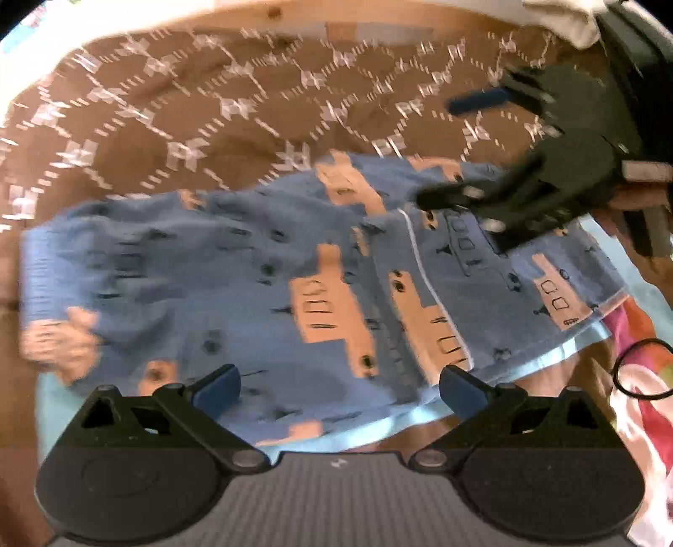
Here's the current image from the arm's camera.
Q: So how far away from us is the spot at (258, 53) in this picture? Roughly is fine.
A: approx. 284 millimeters
Q: Give an estimate of the distance between the spot at (315, 410) and the spot at (412, 278). Roughly is fine.
A: approx. 111 millimeters
Q: Between the spot at (412, 278) and the spot at (315, 410), which is at greater depth?
A: the spot at (412, 278)
Q: What's the 3D distance the spot at (280, 404) to the spot at (270, 334)? Roughly is fine.
A: approx. 42 millimeters
Q: From the camera's point of view, which is nearer: the spot at (302, 420) or the spot at (270, 334)?
A: the spot at (302, 420)
Q: Please report the distance between the lens and the spot at (280, 404). Roughly is fine.
A: approx. 153 millimeters
Q: Looking at this photo, what's the depth of the spot at (301, 357)? Roughly is fine.
A: approx. 172 millimeters
Q: What is the true 3D distance from the spot at (258, 53) to the spot at (301, 357)? Roughly is fine.
A: approx. 349 millimeters
